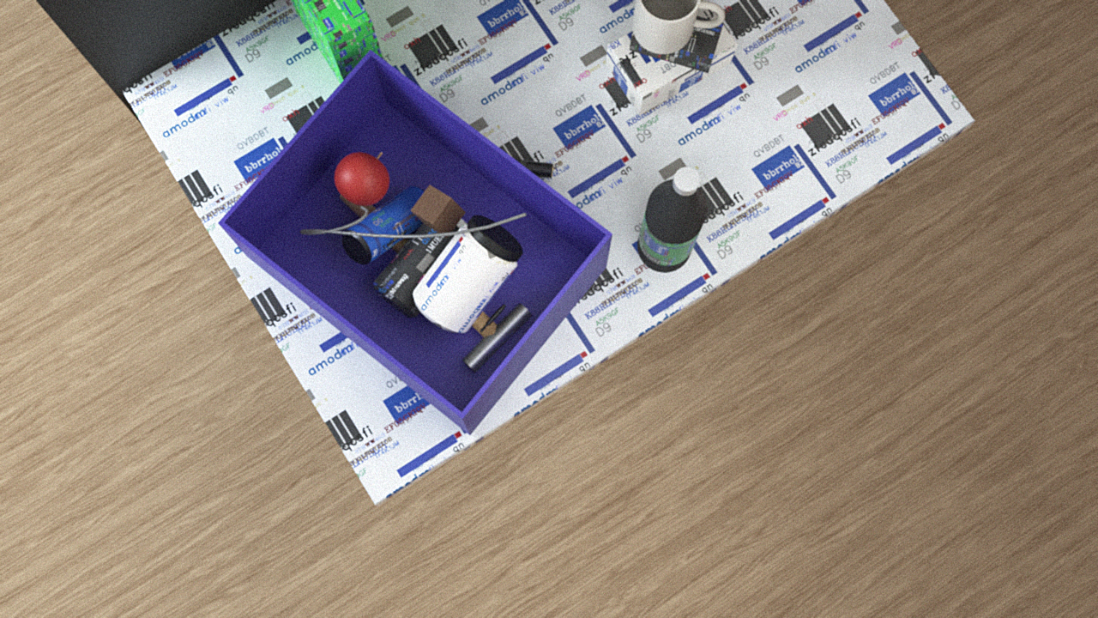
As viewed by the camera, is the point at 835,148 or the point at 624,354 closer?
the point at 835,148

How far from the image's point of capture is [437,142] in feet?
6.11

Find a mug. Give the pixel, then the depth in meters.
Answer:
[670, 32], 1.696 meters

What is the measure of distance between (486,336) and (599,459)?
86.6 cm

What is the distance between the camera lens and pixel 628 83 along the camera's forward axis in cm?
183.6

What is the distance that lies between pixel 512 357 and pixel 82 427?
1316 mm

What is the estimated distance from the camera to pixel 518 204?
1.84 metres

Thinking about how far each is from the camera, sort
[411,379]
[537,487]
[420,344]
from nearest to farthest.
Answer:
[411,379] < [420,344] < [537,487]

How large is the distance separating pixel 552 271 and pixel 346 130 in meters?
0.34

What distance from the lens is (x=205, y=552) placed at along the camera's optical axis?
2.54 meters

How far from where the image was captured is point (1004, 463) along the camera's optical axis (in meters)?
2.59

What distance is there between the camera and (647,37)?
5.679 ft

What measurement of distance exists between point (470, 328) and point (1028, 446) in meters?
1.34

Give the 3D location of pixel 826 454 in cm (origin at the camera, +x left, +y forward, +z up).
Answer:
(-54.6, 258.9, -28.6)

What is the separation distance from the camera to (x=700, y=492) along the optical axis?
257.2 centimetres

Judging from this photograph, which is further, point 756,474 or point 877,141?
point 756,474

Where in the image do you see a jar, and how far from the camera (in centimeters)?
(467, 275), 166.5 centimeters

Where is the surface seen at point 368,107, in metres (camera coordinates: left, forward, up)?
(0.251, 1.829, 0.280)

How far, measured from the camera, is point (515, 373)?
5.765 ft
